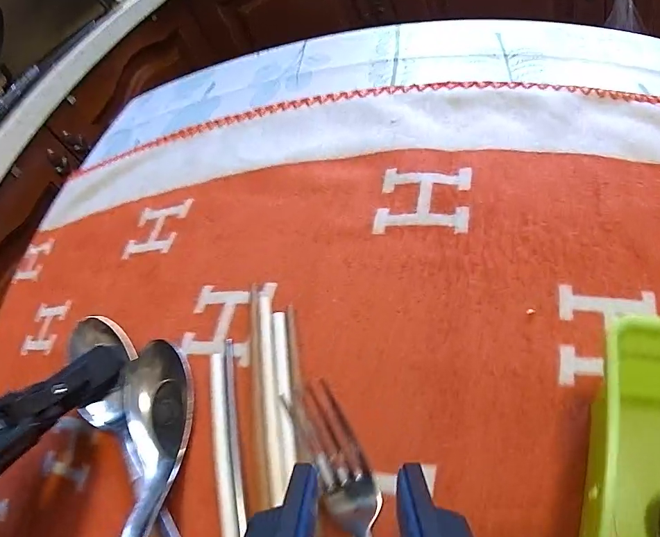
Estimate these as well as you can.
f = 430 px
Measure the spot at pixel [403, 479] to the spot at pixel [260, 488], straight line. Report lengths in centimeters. 7.3 centimeters
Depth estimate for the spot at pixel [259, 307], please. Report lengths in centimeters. 19.6 centimeters
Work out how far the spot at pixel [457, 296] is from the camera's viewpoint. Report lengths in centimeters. 17.0 centimeters
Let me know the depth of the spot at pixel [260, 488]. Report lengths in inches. 5.8 inches
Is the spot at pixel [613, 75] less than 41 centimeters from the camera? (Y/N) Y
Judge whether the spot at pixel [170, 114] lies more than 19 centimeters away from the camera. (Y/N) Y
